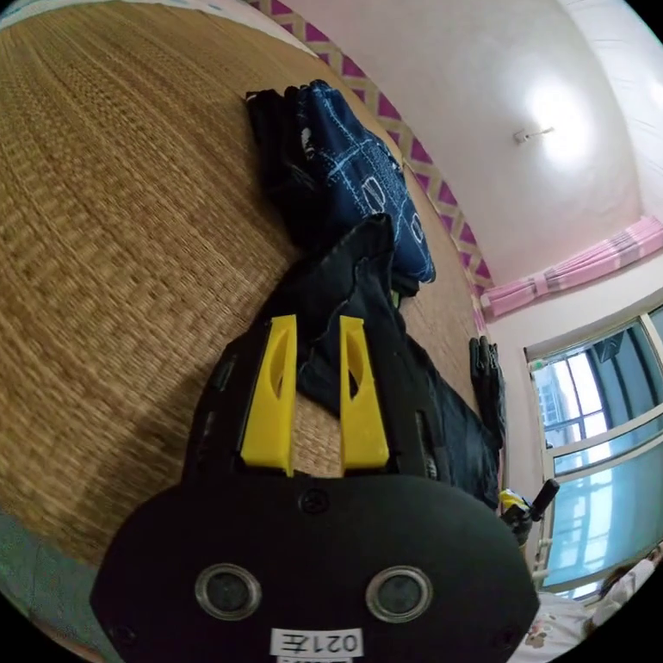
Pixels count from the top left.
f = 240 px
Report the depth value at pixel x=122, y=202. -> It's 10.9 cm away.
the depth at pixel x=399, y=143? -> It's about 136.1 cm away.
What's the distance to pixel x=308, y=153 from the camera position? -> Approximately 20.6 cm.
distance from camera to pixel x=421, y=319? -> Somewhere near 48.4 cm.
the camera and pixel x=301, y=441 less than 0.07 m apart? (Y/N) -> N
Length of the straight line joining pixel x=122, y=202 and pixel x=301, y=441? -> I get 20.9 cm.
